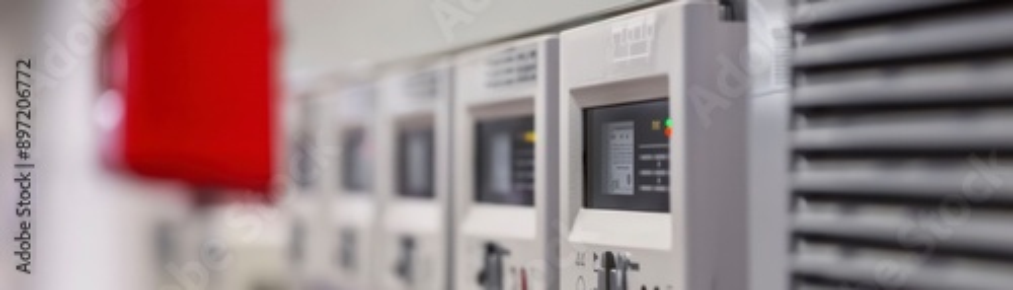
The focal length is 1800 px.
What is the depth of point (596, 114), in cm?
151.3
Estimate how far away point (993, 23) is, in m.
1.155
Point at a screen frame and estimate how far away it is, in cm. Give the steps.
Position in the image: (596, 177)
Opposite edges: (604, 106), (629, 209)
Size in pixels = √((629 − 604)² + (209 − 106)²) = 106 px
Actual size ≈ 8.5 cm
Depth = focal length × actual size ÷ size in pixels = 1800 × 8.5 ÷ 106 = 144.3 cm
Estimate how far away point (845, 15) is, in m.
1.250
